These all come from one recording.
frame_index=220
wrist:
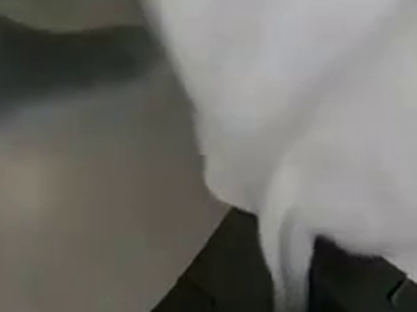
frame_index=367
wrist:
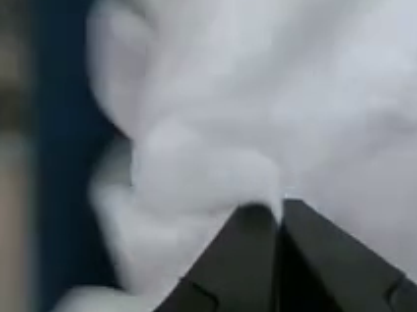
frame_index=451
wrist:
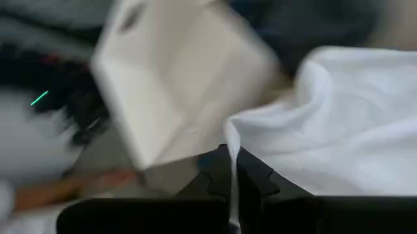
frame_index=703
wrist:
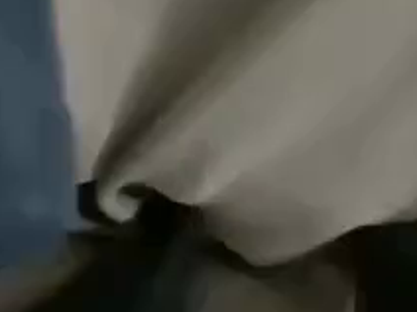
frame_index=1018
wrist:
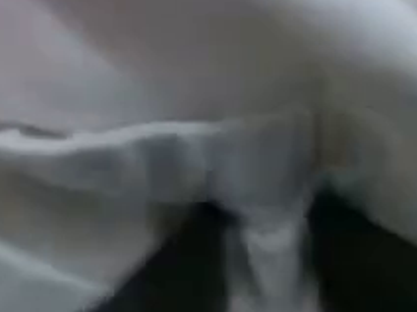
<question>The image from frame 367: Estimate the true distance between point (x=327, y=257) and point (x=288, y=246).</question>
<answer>0.8 centimeters</answer>
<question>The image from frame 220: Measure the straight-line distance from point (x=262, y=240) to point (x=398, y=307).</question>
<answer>2.4 centimeters</answer>
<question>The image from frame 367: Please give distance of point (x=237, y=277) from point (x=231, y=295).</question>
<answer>0.4 centimeters</answer>
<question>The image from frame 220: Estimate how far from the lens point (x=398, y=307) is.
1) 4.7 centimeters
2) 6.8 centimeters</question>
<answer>2</answer>
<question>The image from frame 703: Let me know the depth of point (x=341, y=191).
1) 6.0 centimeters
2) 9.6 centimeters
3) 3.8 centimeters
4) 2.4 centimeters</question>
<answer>2</answer>
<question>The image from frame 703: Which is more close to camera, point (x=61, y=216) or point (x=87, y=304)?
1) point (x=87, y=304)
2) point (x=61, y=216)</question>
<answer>1</answer>
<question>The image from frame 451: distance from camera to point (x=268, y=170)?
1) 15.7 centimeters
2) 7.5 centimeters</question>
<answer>2</answer>
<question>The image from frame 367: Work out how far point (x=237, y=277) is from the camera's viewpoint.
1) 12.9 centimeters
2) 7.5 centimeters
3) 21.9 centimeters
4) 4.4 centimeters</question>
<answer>2</answer>
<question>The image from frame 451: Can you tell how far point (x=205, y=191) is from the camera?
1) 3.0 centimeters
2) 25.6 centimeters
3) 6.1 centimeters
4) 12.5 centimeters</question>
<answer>3</answer>
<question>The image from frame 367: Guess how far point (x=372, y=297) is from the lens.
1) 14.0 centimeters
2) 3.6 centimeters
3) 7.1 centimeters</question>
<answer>3</answer>
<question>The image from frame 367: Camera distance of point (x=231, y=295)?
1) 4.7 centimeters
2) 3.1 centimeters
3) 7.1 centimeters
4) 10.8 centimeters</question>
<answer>3</answer>
